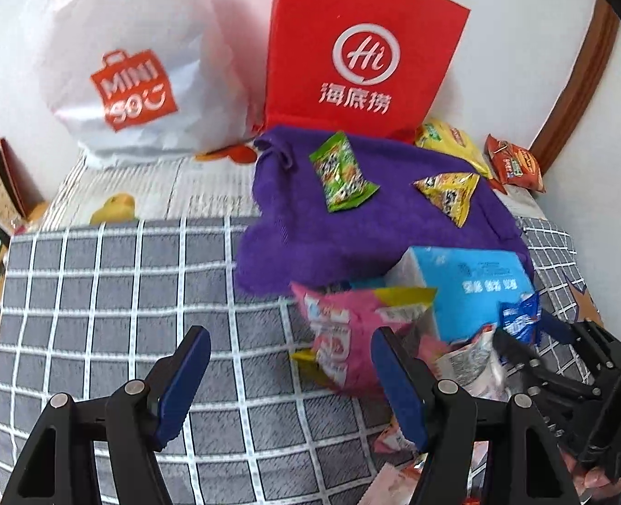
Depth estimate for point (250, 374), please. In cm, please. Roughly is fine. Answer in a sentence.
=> Measured from the camera, point (250, 374) is 19 cm away.
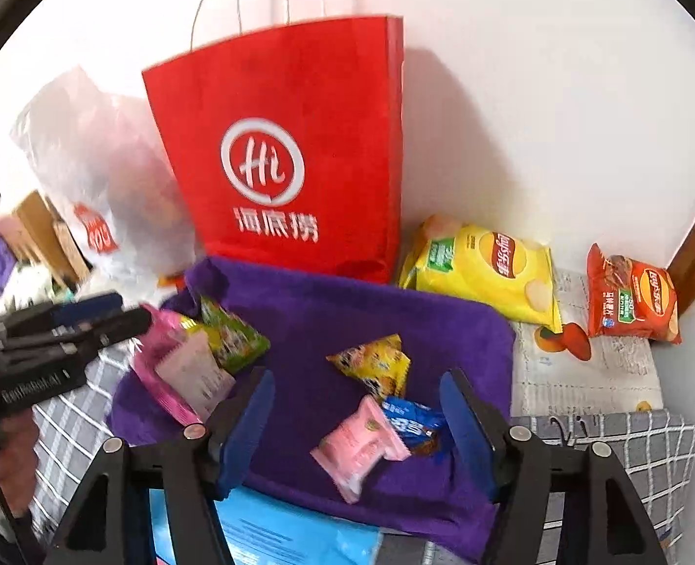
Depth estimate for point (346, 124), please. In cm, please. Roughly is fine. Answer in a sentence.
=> Measured from the camera, point (346, 124) is 19 cm away.
